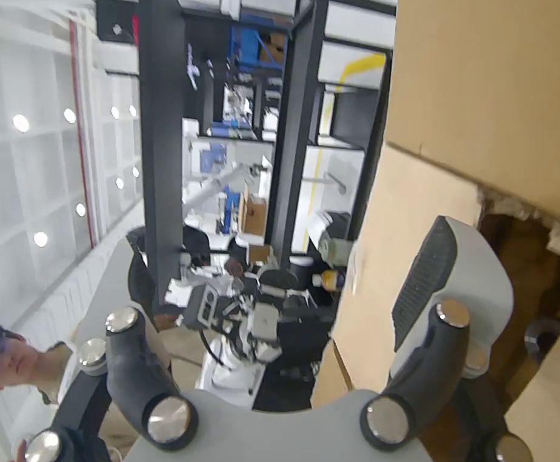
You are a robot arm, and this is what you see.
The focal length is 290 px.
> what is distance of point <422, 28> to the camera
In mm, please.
160 mm
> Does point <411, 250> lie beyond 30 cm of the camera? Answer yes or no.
No
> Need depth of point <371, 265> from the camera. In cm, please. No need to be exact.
27 cm
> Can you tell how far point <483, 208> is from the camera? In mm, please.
143 mm
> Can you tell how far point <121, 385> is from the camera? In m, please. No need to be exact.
0.07 m
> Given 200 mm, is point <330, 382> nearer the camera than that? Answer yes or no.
No
